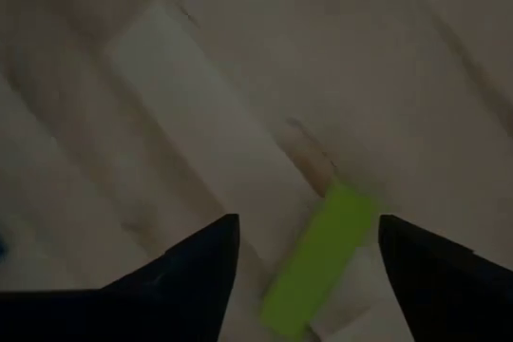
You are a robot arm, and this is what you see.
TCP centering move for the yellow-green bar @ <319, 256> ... 7 millimeters to the right, then 31 millimeters down
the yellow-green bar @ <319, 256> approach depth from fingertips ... 24 millimeters
